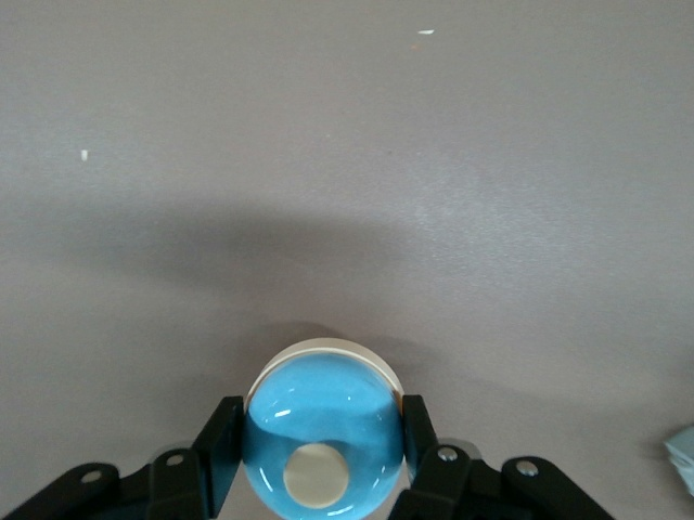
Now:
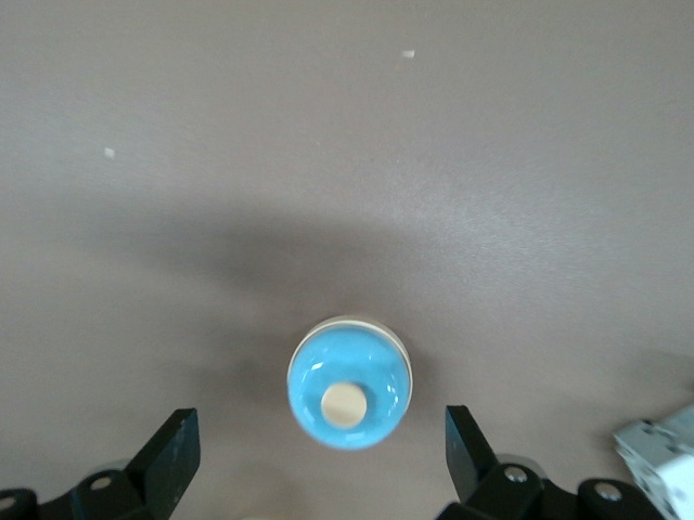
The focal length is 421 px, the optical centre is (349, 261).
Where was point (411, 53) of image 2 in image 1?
[429, 32]
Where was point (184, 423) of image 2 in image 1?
on the gripper
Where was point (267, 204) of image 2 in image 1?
[272, 207]
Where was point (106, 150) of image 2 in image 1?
[82, 152]
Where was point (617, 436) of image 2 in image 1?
[669, 443]
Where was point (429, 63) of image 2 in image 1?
[450, 42]
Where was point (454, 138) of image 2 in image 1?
[480, 125]
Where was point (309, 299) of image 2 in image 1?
[325, 312]
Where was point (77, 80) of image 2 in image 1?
[41, 71]
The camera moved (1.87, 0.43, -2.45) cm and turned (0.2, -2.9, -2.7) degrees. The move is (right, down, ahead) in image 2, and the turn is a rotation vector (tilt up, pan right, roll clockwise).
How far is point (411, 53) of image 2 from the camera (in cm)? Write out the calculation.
In image 1: (429, 32)
Lens distortion: small
With the camera's turn undone = (429, 32) rotated by (-0.2, 2.9, 2.7) degrees = (462, 36)
Shift in x = 462 - 411 = 51 px
Pixels from centre = 462 - 349 = 113 px
Depth = (focal length * move right - pixels from centre * move ahead) / shift = (421 * 1.87 - 113 * (-2.45)) / 51 = (787.27 - (-276.85)) / 51 = 1064.12 / 51 = 20.9 cm
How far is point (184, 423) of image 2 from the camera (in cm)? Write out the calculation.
In image 1: it moves with the camera, so can't triangulate
Estimated depth ~ 13.5 cm
